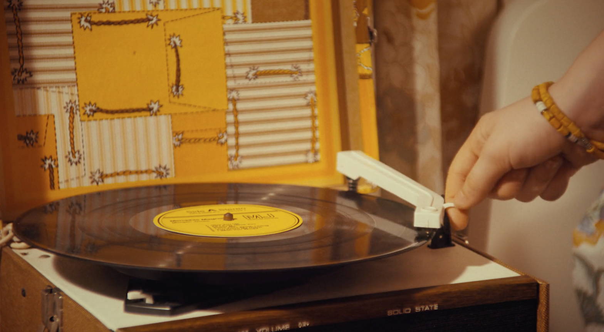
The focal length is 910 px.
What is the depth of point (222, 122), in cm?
82.4
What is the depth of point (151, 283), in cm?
56.6
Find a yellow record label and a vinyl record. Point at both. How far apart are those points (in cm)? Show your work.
Yellow record label: at (227, 220), depth ≈ 65.2 cm
Vinyl record: at (222, 228), depth ≈ 63.2 cm
Offset across the image ≈ 0.5 cm
Depth offset = 65.2 − 63.2 = 2.0 cm
Straight-line distance = √(offset across the image² + depth offset²) = √(0.5² + 2.0²) = 2.1 cm
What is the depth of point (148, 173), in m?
0.80
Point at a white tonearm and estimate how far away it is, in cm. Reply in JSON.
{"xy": [395, 186], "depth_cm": 65.7}
